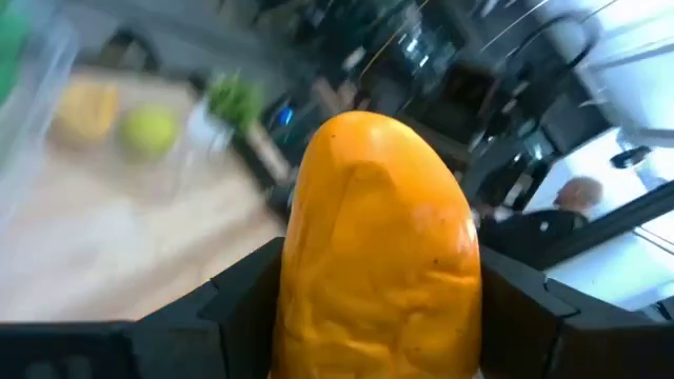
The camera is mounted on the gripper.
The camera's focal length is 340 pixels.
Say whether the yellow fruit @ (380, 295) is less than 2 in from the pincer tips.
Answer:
Yes
